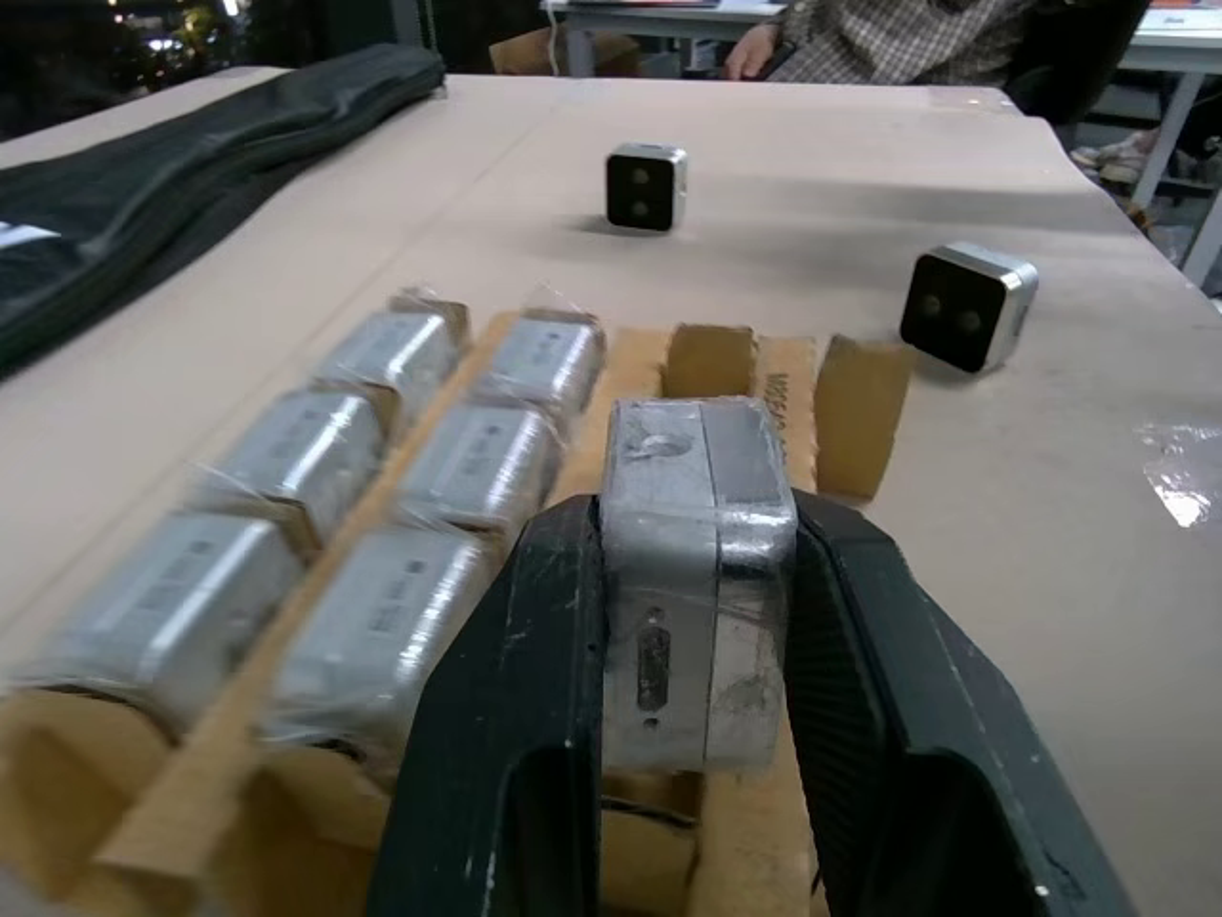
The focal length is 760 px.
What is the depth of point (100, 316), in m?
0.330
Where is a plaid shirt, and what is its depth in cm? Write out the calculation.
Pixel: (884, 42)
Endpoints: (787, 42), (1018, 42)
Size in pixels = 1018 - 787 = 231 px
Physical size ≈ 30.7 cm
Distance from the camera = focal length * physical size / size in pixels = 760 * 30.7 / 231 = 101.0 cm
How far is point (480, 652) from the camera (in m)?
0.067
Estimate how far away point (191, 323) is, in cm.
31.9
